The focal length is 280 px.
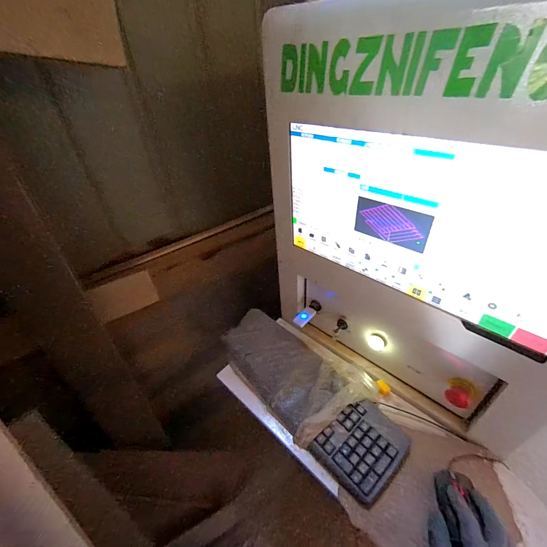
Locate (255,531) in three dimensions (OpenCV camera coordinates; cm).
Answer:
(-7.5, 109.4, 118.9)

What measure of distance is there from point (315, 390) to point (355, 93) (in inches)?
21.66

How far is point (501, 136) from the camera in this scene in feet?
0.960

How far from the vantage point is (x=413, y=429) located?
0.559m

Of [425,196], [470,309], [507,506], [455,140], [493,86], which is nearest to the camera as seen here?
[493,86]

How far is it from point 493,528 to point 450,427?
16.3cm

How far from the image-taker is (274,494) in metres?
1.281

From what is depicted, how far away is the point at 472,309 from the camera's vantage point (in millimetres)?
415

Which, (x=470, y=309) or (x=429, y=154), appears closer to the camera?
(x=429, y=154)

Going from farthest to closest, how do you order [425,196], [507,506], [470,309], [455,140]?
[507,506]
[470,309]
[425,196]
[455,140]

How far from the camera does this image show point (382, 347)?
1.987 feet

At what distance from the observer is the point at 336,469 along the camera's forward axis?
508mm

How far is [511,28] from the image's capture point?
0.249 metres

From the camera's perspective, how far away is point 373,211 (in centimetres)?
44.9

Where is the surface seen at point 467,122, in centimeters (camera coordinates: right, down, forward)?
(21.0, -16.4, 30.5)

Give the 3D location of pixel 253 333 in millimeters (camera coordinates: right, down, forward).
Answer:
(-56, 167, 781)

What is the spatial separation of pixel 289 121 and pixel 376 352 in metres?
0.515

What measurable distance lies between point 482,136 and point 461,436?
0.538 m

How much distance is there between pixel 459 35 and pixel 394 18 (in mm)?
74

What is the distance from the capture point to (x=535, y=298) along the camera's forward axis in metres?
0.352

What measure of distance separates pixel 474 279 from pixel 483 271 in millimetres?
17

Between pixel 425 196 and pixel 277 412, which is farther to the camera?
pixel 277 412

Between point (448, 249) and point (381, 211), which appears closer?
point (448, 249)
